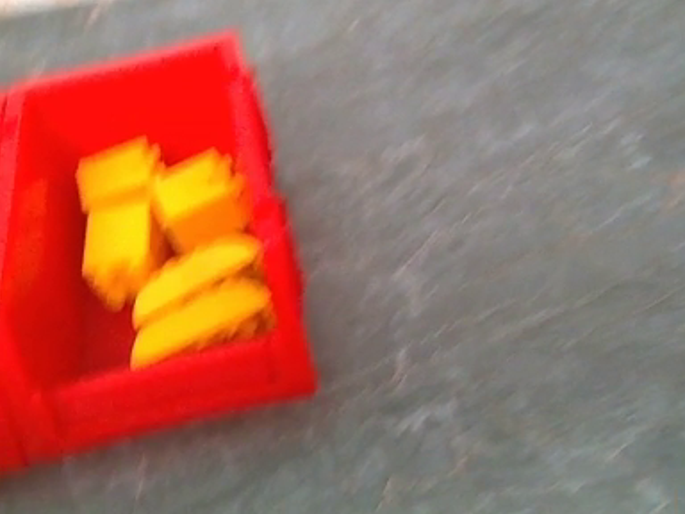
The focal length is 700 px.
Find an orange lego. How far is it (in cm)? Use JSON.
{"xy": [118, 174], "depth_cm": 36.7}
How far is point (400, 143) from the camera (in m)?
0.402
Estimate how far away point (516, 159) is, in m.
0.383
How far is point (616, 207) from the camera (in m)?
0.355
